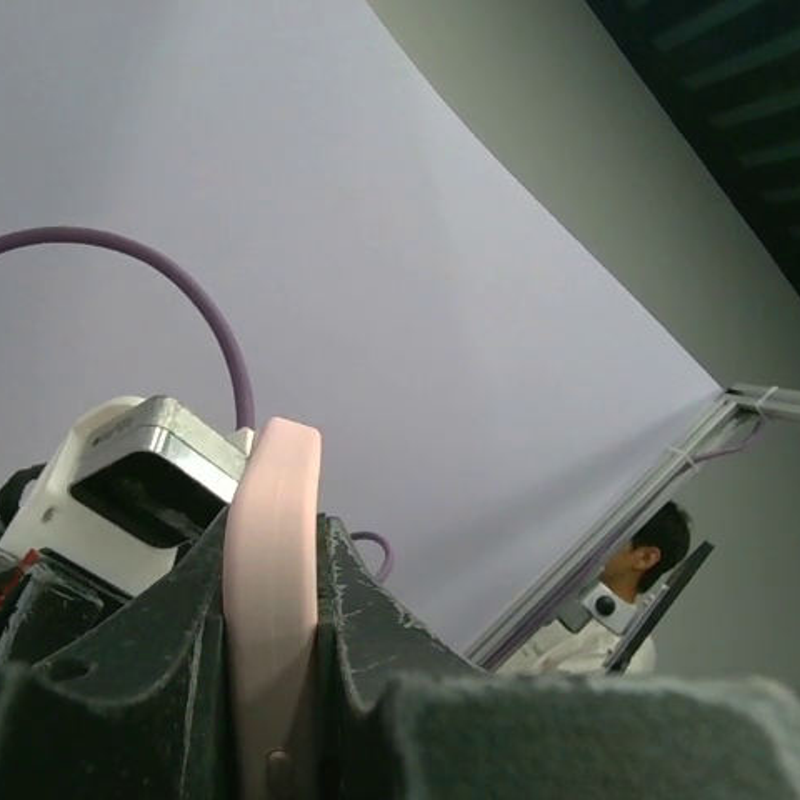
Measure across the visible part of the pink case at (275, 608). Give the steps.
Physical size ≈ 1.3 cm
Opposite edges: (223, 608), (316, 609)
Apparent size = √((316 − 223)² + (609 − 608)²) = 93 px
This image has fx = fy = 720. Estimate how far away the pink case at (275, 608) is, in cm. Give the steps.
Depth = focal length × physical size ÷ apparent size = 720 × 1.3 ÷ 93 = 10.1 cm
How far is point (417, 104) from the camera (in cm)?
82.2
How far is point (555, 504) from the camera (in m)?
0.873
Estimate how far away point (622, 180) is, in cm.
226.9
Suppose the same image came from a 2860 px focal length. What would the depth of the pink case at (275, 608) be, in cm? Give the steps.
Depth = focal length × physical size ÷ apparent size = 2860 × 1.3 ÷ 93 = 40.0 cm
